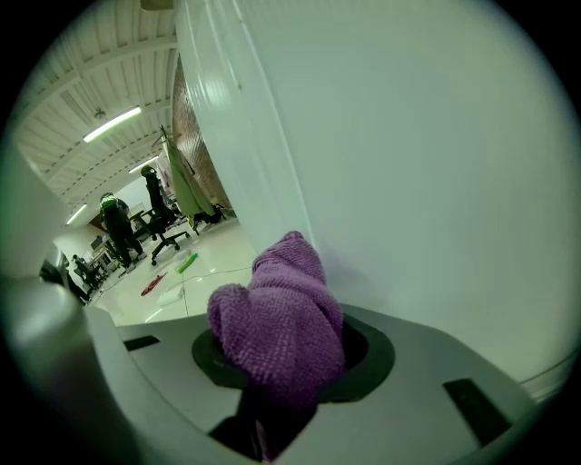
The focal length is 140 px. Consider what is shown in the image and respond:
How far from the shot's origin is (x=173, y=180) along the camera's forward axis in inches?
49.27

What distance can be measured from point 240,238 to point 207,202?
2.914ft

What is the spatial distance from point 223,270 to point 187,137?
2.200 meters

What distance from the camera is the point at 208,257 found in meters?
1.010

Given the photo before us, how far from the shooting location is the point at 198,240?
4.849 ft

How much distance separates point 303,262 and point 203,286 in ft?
2.833

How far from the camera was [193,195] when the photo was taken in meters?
1.415

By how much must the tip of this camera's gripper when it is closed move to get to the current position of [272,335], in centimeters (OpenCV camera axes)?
(-0.1, -1.4, -6.2)

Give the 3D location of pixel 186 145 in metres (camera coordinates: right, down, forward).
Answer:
(-1.803, -1.486, 1.747)

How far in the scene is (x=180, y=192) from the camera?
132.6 cm

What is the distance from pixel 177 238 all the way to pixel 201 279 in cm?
187.0

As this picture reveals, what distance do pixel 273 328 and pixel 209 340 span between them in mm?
34

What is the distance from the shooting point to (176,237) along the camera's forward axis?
5.401ft

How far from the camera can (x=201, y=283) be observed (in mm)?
727

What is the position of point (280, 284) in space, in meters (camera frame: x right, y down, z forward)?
(-0.006, 0.025, 0.064)

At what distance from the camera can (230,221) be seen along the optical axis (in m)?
1.717

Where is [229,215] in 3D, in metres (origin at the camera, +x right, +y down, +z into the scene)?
(-0.951, -0.263, 1.935)

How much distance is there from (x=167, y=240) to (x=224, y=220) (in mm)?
872

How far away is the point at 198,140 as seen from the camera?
132.7 cm

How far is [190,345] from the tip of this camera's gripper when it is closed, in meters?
0.075
